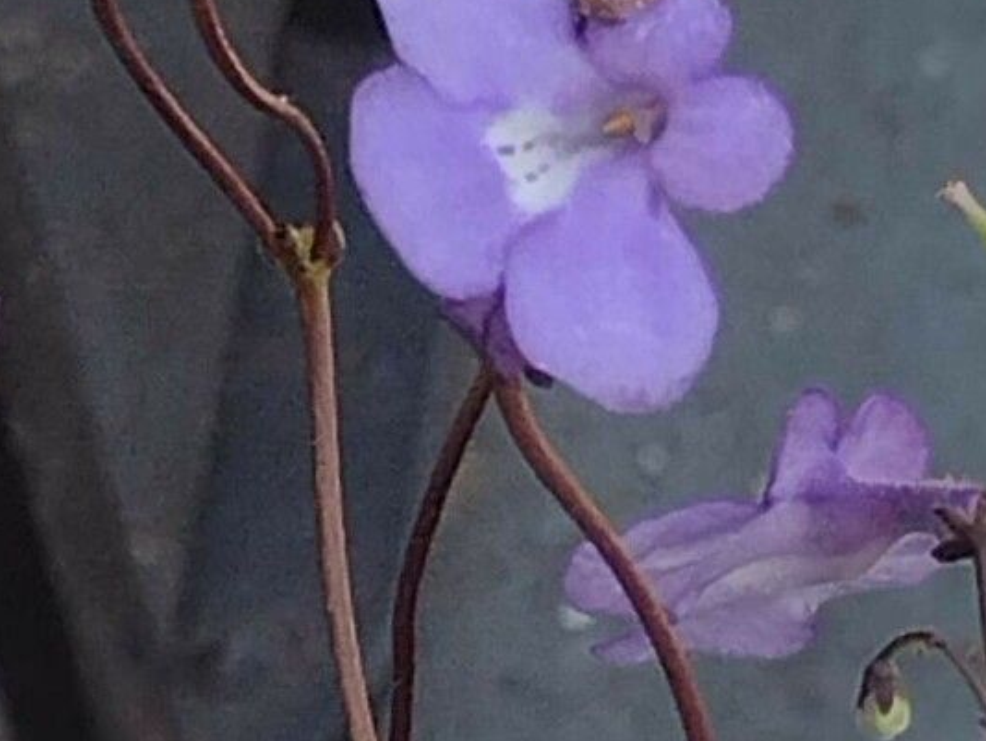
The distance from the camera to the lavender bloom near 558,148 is 21.9 cm.
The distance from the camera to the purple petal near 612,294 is 20.9 cm.
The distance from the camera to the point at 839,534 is 22.5 cm.
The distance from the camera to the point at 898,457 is 23.0 cm.
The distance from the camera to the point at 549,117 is 22.0 cm.
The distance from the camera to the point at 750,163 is 21.6 cm.
